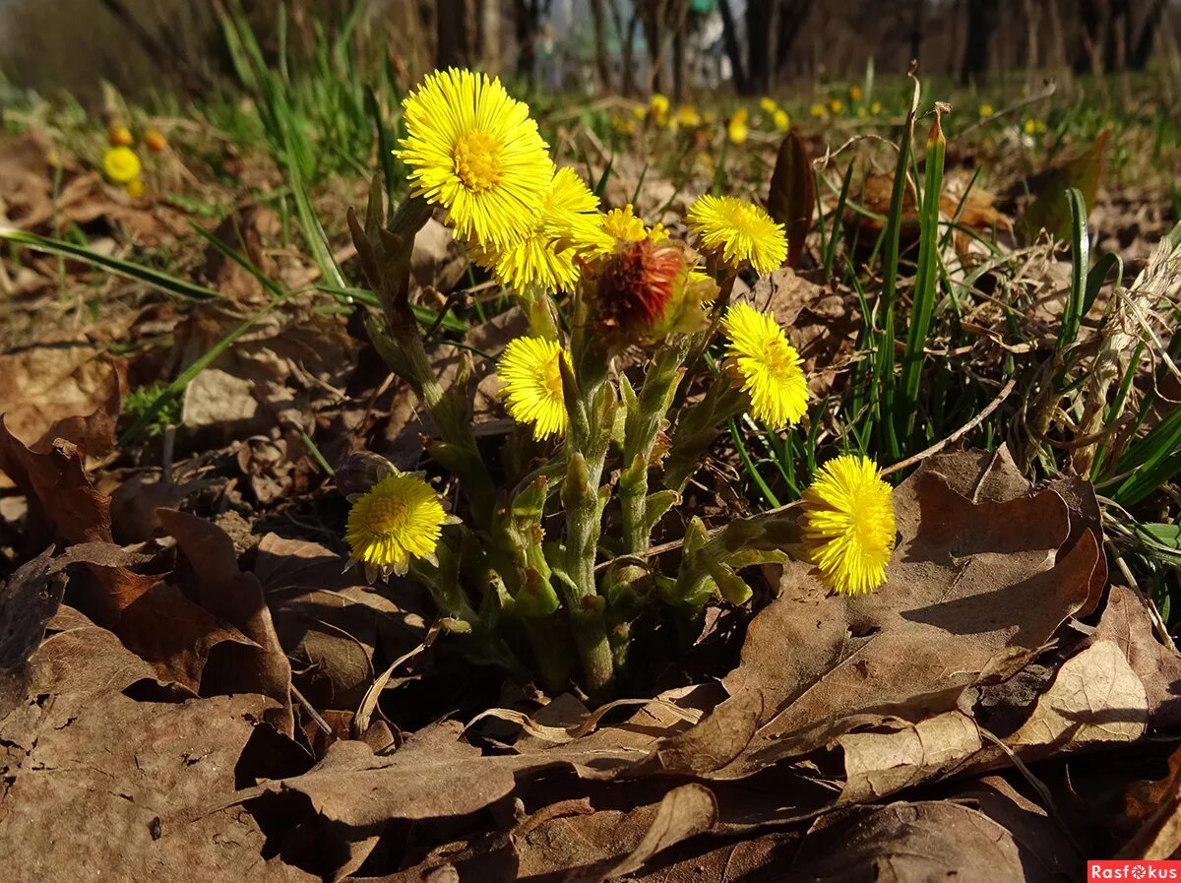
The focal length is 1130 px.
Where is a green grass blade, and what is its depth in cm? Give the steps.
Pixel: (921, 283)
Edges: (904, 437), (938, 116)
Size in pixels = √((938 - 904)² + (437 - 116)²) = 323 px
Actual size ≈ 6.3 cm
Distance from the camera = focal length · actual size / size in pixels = 1130 · 6.3 / 323 = 22.0 cm
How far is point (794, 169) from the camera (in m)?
0.26
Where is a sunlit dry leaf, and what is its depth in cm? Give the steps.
Pixel: (237, 612)
Edges: (185, 514), (284, 733)
Size in pixels = √((284 - 185)² + (733 - 514)²) = 240 px
Actual size ≈ 4.2 cm
Distance from the camera = focal length · actual size / size in pixels = 1130 · 4.2 / 240 = 19.8 cm
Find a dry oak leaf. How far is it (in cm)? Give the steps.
Pixel: (919, 614)
Edges: (710, 777), (1068, 508)
Size in pixels = √((1068 - 710)² + (777 - 508)²) = 448 px
Actual size ≈ 7.3 cm
Distance from the camera = focal length · actual size / size in pixels = 1130 · 7.3 / 448 = 18.4 cm
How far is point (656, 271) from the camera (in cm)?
14.7
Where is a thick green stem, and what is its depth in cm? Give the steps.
Pixel: (645, 442)
Edges: (624, 552), (668, 345)
Size in pixels = √((668 - 624)² + (552 - 345)²) = 212 px
Actual size ≈ 3.4 cm
Distance from the camera = focal length · actual size / size in pixels = 1130 · 3.4 / 212 = 18.1 cm
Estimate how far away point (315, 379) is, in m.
0.28
